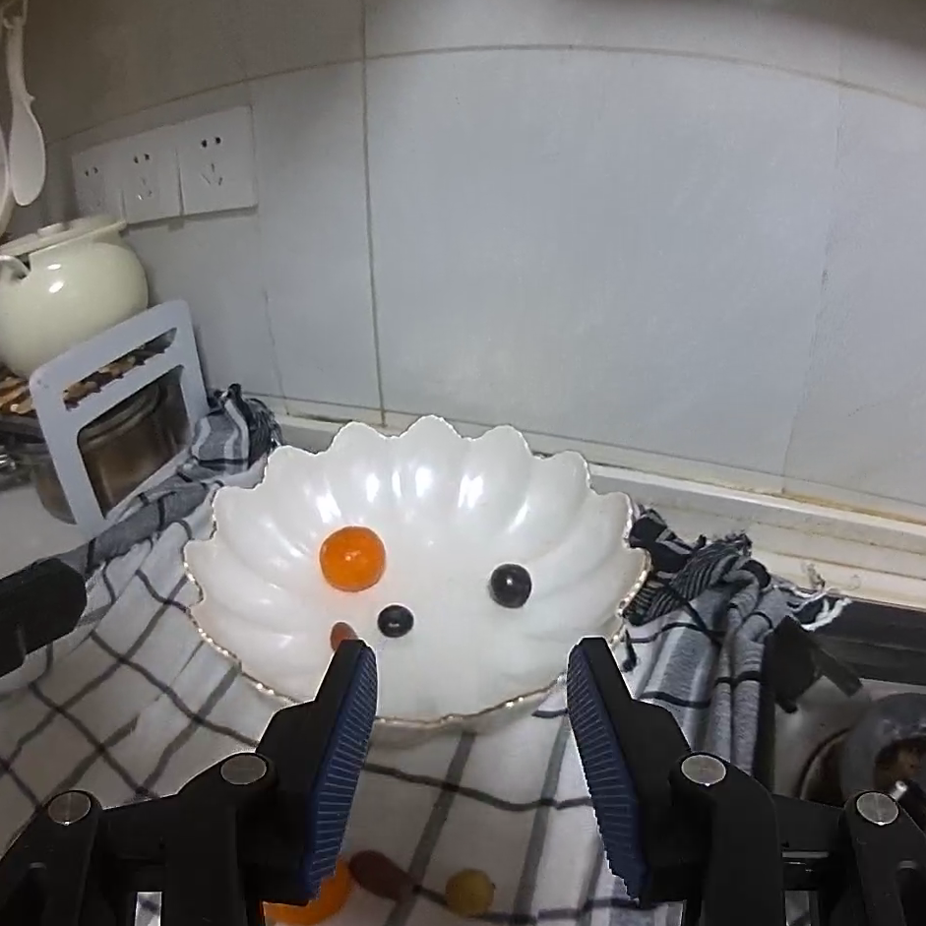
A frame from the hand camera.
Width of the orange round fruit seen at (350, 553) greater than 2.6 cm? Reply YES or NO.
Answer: YES
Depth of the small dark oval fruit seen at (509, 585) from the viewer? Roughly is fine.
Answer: It's roughly 15 in from the lens.
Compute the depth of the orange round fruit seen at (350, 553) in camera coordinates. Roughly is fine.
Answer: The camera is 16 in from the orange round fruit seen at (350, 553).
